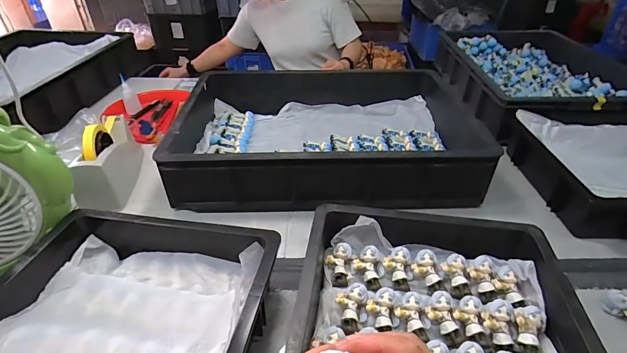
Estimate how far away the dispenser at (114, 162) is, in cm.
68.3
